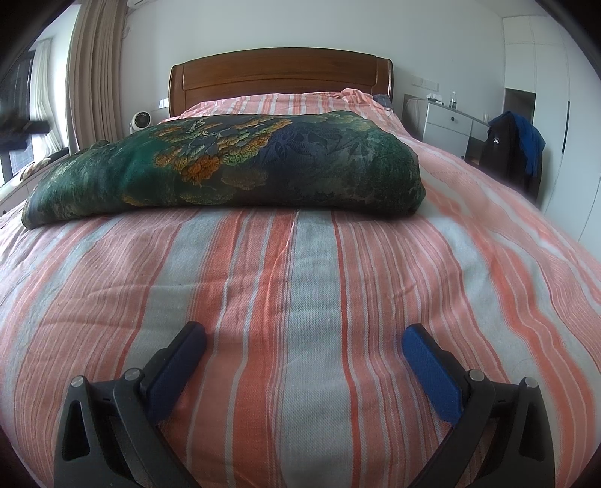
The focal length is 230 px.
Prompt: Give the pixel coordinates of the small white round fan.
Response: (140, 120)

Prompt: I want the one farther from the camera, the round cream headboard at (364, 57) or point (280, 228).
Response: Round cream headboard not visible.

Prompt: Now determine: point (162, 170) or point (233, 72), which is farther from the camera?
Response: Point (233, 72).

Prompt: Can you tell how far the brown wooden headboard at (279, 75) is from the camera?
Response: 1.3 m.

